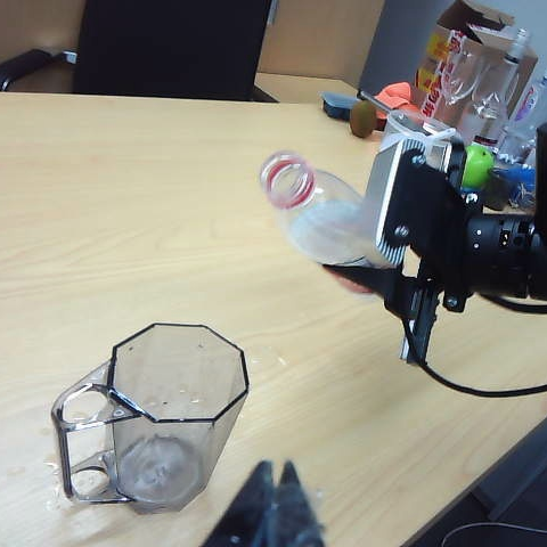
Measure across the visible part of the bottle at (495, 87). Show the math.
Real span ≈ 7.4 cm
Opposite edges: (480, 80), (511, 94)
Span in pixels = √((511 − 480)² + (94 − 80)²) = 34 px
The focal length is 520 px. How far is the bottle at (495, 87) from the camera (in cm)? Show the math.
Depth = focal length × real span / span in pixels = 520 × 7.4 / 34 = 113.2 cm
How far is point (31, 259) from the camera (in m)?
0.506
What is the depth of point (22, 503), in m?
0.321
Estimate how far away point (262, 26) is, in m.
1.422
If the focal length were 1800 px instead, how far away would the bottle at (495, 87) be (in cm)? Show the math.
Depth = focal length × real span / span in pixels = 1800 × 7.4 / 34 = 391.8 cm
